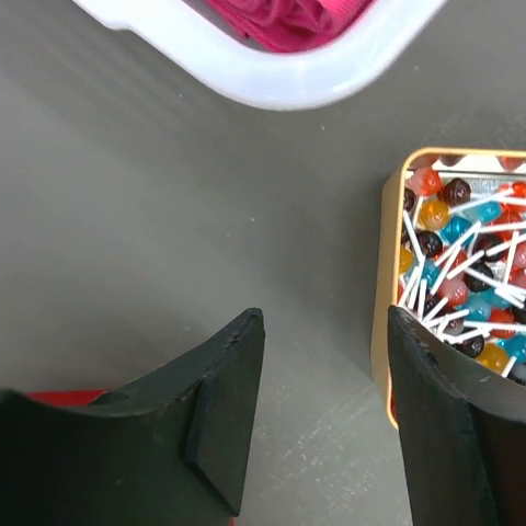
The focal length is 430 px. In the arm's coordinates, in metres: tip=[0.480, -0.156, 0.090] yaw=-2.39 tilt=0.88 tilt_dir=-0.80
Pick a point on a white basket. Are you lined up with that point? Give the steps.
White basket: at (261, 79)
Spot straight below the gripper: (329, 302)
Error right in the picture ≈ -0.015 m
Error up in the picture ≈ 0.067 m
Picture right, in the arm's axes = (cos(yaw), sin(yaw)) = (cos(-2.39), sin(-2.39)) = (-0.731, -0.683)
Picture up, in the arm's axes = (-sin(yaw), cos(yaw)) = (0.683, -0.731)
Move = error right × picture right + error up × picture up = -0.015 × (-0.731, -0.683) + 0.067 × (0.683, -0.731) = (0.057, -0.039) m
New position = tip + move = (0.480, -0.156) + (0.057, -0.039) = (0.537, -0.195) m
Length of the move = √(0.057² + (-0.039)²) = 0.069 m
Lined up (within 0.02 m)? 0.069 ≥ 0.02, so no
